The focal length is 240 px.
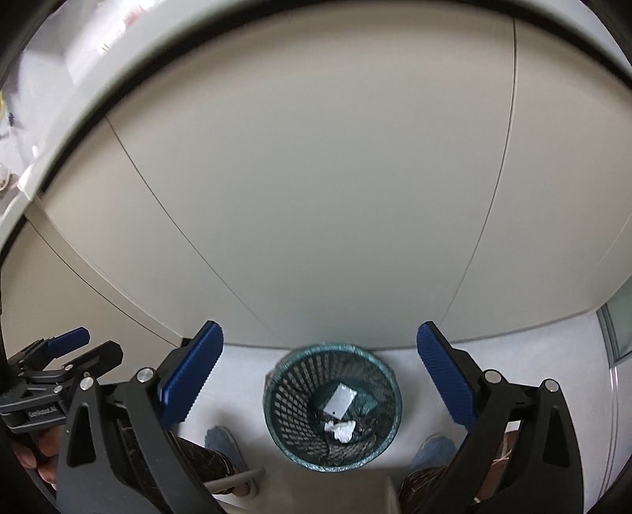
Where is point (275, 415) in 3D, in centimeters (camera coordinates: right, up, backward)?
(-10.1, -34.1, -44.0)

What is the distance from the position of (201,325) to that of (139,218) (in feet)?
1.373

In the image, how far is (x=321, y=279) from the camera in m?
0.359

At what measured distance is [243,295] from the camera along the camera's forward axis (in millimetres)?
426

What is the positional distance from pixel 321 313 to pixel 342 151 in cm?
32.4

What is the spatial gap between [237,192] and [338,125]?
0.413 ft

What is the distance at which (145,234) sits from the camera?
305 millimetres

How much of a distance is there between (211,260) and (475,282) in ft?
1.378

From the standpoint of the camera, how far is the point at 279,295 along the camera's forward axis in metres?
0.411

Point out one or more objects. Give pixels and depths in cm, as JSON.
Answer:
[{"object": "flat white card", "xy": [341, 399], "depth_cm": 61.9}, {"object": "crumpled white paper", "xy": [342, 430], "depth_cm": 55.7}]

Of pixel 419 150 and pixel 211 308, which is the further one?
pixel 211 308

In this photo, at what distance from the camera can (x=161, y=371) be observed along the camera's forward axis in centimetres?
6.4

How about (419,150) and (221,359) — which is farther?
(221,359)

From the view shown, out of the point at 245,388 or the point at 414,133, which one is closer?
the point at 414,133

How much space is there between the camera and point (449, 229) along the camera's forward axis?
253 millimetres

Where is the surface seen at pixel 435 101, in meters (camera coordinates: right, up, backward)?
(0.087, 0.121, -0.146)

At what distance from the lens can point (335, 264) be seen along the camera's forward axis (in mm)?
325

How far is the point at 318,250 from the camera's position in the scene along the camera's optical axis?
0.305 m
